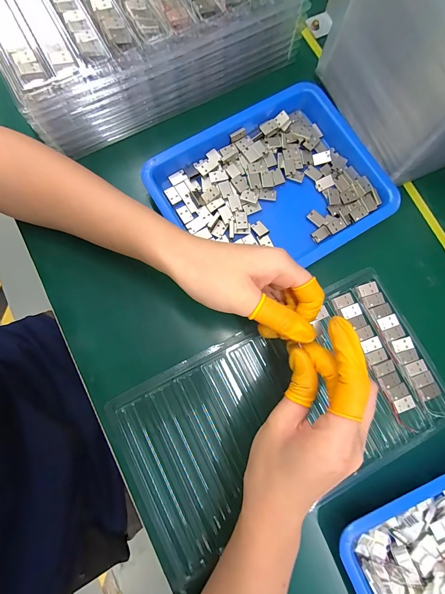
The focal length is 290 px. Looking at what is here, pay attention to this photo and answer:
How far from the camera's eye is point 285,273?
7.93 inches

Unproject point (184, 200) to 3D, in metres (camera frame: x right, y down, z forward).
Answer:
(-0.040, -0.100, 0.302)

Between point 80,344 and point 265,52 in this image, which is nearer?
point 80,344

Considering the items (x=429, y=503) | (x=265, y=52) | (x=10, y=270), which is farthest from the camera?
(x=10, y=270)

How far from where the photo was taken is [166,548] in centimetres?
25.0

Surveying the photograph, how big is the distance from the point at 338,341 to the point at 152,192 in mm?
226

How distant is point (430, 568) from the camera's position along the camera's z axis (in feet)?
0.786

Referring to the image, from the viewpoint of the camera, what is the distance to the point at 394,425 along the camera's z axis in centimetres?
27.0

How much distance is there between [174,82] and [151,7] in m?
0.059

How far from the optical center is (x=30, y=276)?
114.6 cm

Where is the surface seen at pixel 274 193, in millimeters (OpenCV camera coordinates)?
(55, -109, 305)

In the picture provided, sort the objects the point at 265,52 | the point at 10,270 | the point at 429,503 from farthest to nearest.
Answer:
the point at 10,270 → the point at 265,52 → the point at 429,503

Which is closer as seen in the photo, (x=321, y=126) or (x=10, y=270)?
(x=321, y=126)

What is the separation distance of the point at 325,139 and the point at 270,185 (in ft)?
0.280

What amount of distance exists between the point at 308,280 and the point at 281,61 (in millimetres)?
285

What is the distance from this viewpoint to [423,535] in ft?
0.808

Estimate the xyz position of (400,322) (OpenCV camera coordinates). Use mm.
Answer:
(173, 25, 282)

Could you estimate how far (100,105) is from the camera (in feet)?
0.903

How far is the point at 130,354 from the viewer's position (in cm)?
28.1

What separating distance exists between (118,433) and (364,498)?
0.734 ft

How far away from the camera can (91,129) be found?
0.973 feet

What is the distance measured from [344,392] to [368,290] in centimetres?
15.5

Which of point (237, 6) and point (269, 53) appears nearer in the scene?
point (237, 6)
